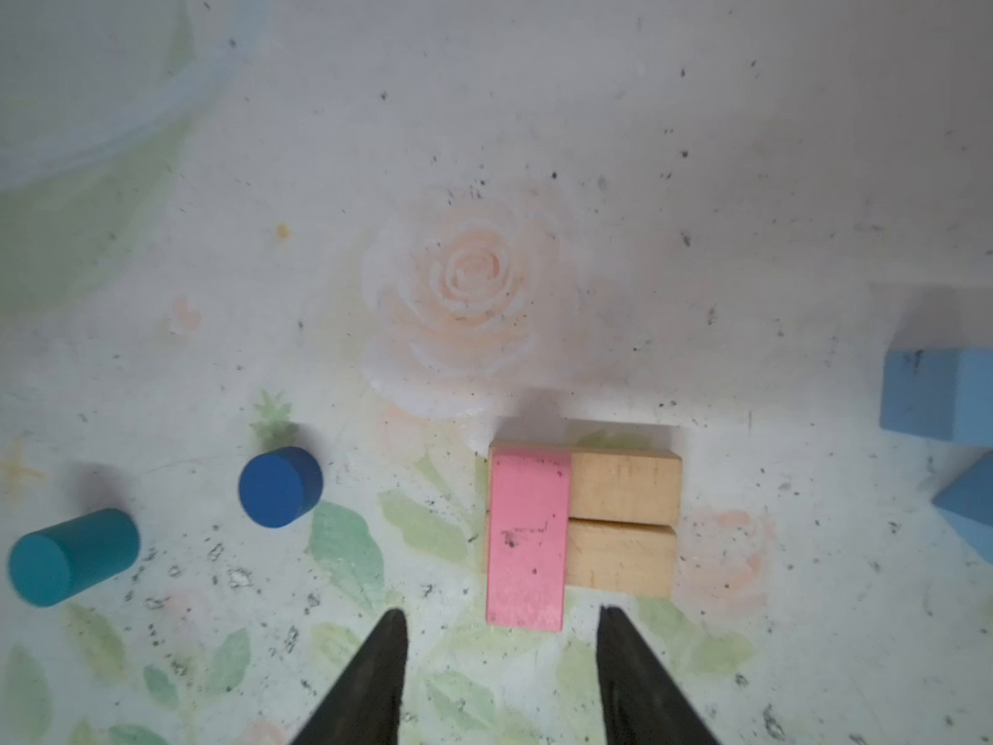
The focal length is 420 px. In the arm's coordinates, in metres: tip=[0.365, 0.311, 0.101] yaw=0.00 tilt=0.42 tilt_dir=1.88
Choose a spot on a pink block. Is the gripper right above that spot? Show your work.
Pink block: pixel (529, 474)
Going straight down, the gripper lands at: (519, 532)
Offset right in the image ≈ 0.003 m
Offset up in the image ≈ 0.020 m
Image right, in the arm's axes = (cos(yaw), sin(yaw)) = (cos(0.00), sin(0.00)) = (1.000, 0.000)
Image up, in the arm's axes = (-sin(yaw), cos(yaw)) = (0.000, 1.000)
Move = offset right * image right + offset up * image up = 0.003 * (1.000, 0.000) + 0.020 * (0.000, 1.000) = (0.003, 0.020) m
New position = tip + move = (0.365, 0.311) + (0.003, 0.020) = (0.368, 0.331) m
Length of the move = sqrt(0.003^2 + 0.020^2) = 0.02022 m
Lined up (within 0.02 m)? 0.02022 >= 0.02, so no
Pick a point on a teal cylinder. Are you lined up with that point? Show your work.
Teal cylinder: pixel (65, 557)
Going straight down, the gripper lands at: (519, 532)
Offset right in the image ≈ -0.188 m
Offset up in the image ≈ -0.016 m
Image right, in the arm's axes = (cos(yaw), sin(yaw)) = (cos(0.00), sin(0.00)) = (1.000, 0.000)
Image up, in the arm's axes = (-sin(yaw), cos(yaw)) = (0.000, 1.000)
Move = offset right * image right + offset up * image up = -0.188 * (1.000, 0.000) + (-0.016) * (0.000, 1.000) = (-0.188, -0.016) m
New position = tip + move = (0.365, 0.311) + (-0.188, -0.016) = (0.177, 0.295) m
Length of the move = sqrt((-0.188)^2 + (-0.016)^2) = 0.189 m
Lined up (within 0.02 m)? 0.189 >= 0.02, so no
